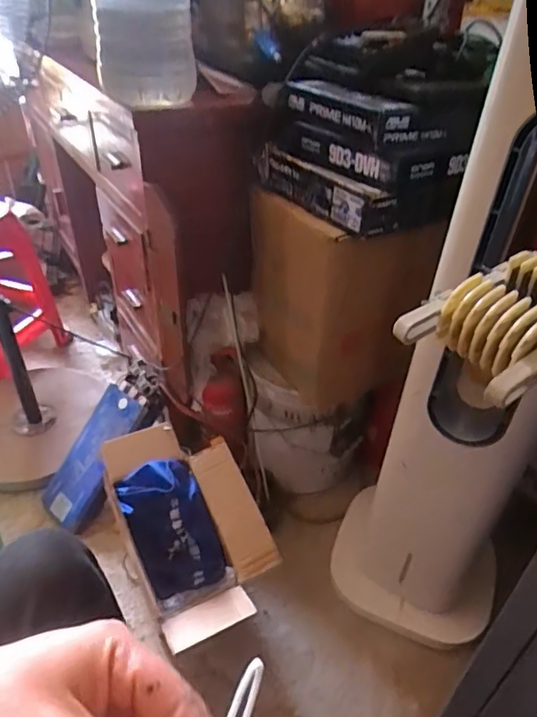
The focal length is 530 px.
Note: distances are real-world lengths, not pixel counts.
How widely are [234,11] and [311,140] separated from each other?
381 millimetres

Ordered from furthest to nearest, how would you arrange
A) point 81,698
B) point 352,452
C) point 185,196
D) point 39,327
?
point 39,327
point 352,452
point 185,196
point 81,698

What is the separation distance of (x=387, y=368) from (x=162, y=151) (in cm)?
59.1

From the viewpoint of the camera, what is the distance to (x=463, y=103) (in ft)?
2.506

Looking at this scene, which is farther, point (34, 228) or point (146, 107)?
point (34, 228)

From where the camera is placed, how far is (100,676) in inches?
8.54

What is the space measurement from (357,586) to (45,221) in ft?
5.745

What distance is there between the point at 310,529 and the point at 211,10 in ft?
3.599

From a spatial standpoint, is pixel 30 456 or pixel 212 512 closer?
pixel 212 512

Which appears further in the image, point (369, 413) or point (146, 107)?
point (369, 413)

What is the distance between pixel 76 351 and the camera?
172.7 cm

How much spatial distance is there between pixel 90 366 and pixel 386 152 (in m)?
1.207

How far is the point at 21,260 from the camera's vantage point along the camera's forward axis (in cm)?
167.5

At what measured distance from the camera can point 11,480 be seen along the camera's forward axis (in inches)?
50.89

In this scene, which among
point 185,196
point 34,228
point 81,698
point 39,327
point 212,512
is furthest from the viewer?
point 34,228

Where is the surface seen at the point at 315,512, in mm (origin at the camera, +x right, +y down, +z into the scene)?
(109, 354, 1226)

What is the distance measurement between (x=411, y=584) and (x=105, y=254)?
50.92 inches

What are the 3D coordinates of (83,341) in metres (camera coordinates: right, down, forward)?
(-0.597, -0.054, 1.715)

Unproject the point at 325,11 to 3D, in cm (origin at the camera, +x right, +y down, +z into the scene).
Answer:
(11.0, -67.3, 103.2)

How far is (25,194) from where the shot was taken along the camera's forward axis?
2370mm

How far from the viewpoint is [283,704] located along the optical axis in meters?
0.926

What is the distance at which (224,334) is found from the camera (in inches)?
42.97

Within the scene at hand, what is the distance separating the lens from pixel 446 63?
762 millimetres
